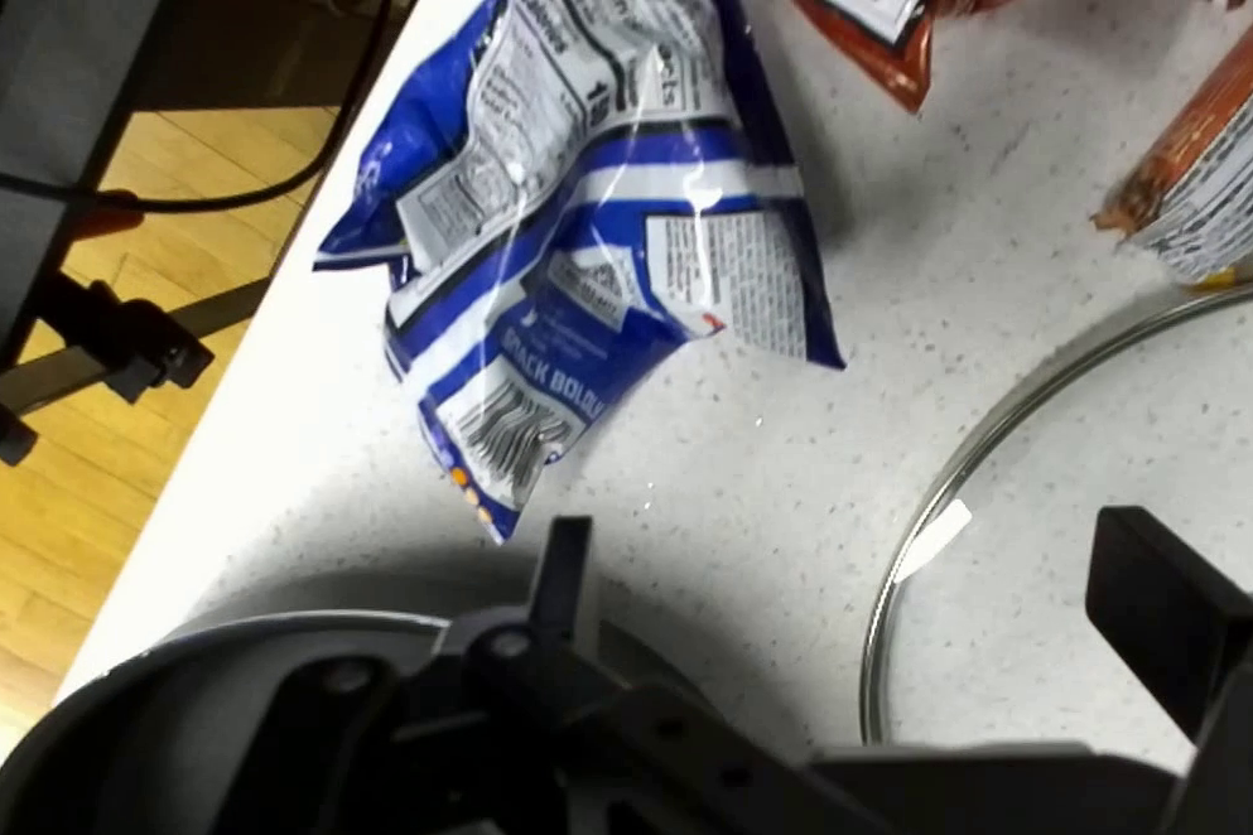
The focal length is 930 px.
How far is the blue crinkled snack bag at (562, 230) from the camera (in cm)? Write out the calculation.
Actual size: about 12.5 cm
Opposite edges: (384, 322), (780, 118)
Size in the image = sqrt((780 - 384)^2 + (322 - 118)^2) = 445 px
Depth = focal length * actual size / size in the image = 930 * 12.5 / 445 = 26.1 cm
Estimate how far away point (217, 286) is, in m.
1.204
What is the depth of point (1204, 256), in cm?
26.1
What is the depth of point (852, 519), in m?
0.311
